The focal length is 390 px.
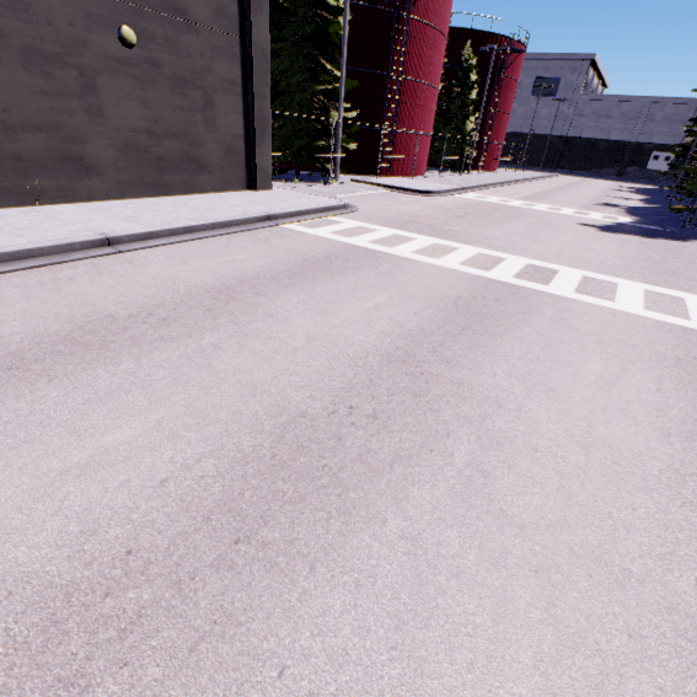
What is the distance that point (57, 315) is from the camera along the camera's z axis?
5.93 meters

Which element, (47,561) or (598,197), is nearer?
(47,561)

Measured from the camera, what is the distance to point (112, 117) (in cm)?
1176

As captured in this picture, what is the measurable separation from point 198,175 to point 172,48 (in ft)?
11.7

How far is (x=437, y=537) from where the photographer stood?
120 inches

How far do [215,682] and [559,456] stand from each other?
357cm

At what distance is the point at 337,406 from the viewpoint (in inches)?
177

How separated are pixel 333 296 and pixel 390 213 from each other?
1017 cm

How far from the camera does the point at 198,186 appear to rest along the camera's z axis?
14.7m

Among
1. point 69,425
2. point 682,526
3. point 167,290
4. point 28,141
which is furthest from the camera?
point 28,141

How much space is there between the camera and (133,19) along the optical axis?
11.5 metres

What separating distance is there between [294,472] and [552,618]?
7.31 ft

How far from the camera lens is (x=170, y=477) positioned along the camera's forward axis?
11.1 ft

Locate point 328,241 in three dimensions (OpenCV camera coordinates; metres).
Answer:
(-0.55, -3.00, 11.30)

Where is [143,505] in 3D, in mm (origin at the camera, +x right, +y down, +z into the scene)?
(-1640, 1266, 3118)

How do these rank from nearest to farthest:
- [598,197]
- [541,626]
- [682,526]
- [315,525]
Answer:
[541,626] < [315,525] < [682,526] < [598,197]

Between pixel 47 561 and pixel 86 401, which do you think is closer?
pixel 47 561

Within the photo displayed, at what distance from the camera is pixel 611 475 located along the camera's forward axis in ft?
12.6

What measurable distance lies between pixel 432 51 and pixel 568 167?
5501 centimetres

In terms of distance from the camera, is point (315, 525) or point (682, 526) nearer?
point (315, 525)

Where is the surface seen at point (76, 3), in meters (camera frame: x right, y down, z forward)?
(-6.80, -8.63, 10.36)

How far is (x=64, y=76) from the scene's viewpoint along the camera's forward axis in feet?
34.7

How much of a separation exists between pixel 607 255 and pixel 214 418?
541 inches
